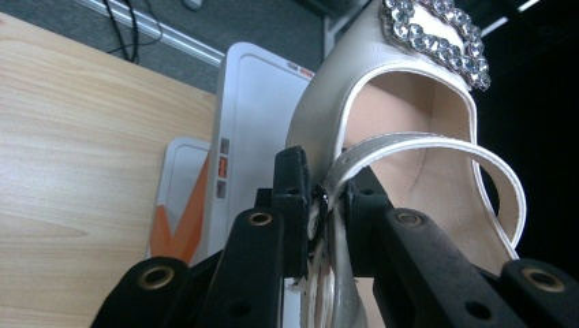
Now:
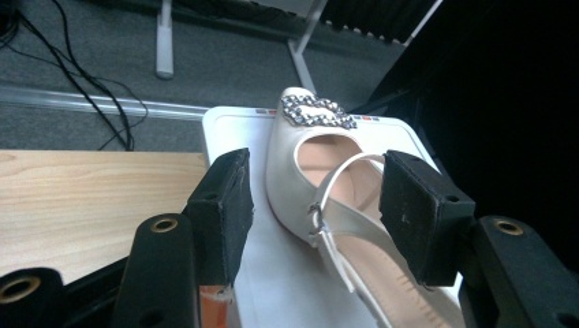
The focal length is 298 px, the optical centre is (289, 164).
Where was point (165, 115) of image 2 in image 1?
[179, 46]
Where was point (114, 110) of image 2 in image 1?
[127, 21]
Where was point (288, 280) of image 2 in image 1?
hidden
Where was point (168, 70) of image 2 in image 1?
[196, 1]
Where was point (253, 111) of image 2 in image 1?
[284, 63]
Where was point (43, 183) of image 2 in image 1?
[26, 62]
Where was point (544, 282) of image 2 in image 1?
on the gripper
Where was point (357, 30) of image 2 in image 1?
hidden
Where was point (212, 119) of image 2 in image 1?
[238, 55]
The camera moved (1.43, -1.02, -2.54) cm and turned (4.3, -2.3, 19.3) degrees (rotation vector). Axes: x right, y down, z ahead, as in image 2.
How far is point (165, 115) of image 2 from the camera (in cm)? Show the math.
In image 1: (179, 46)
Lens distortion: small
Corrected for the turn = (179, 46) rotated by (-4.3, 2.3, -19.3) degrees = (167, 111)
Disparity in y = 111 - 115 = -4 px, too small to triangulate
Depth by eye ~ 120.3 cm
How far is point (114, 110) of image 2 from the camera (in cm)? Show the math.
In image 1: (127, 21)
Lens distortion: small
Corrected for the turn = (127, 21) rotated by (-4.3, 2.3, -19.3) degrees = (113, 106)
Disparity in y = 106 - 110 = -4 px, too small to triangulate
Depth by eye ~ 111.7 cm
